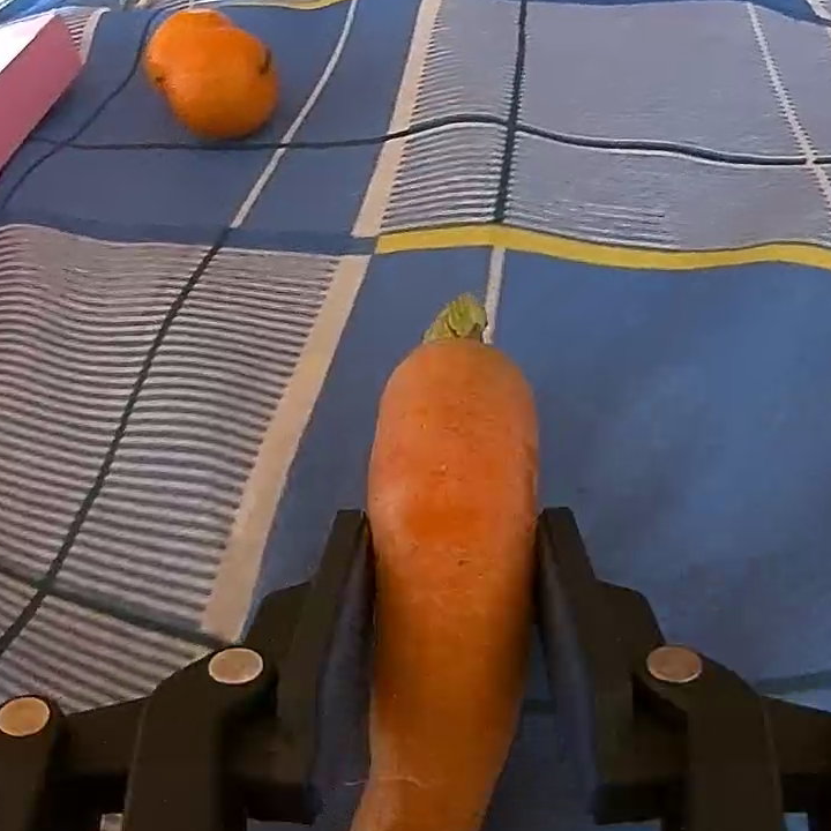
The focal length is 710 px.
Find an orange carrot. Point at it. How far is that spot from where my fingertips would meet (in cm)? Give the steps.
Where the fingertips would meet: at (455, 534), depth ≈ 12.9 cm
Orange carrot: at (447, 548), depth ≈ 10.1 cm
Ahead = object depth − fingertip depth = 10.1 − 12.9 = -2.8 cm
Right of the fingertips ≈ -0.2 cm
Down from the fingertips ≈ -0.6 cm
Total distance = √(ahead² + right² + down²) = √((-2.8)² + (-0.2)² + (-0.6)²) = 2.9 cm
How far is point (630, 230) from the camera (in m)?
0.181
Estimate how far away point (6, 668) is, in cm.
11.0
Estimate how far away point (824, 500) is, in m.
0.122
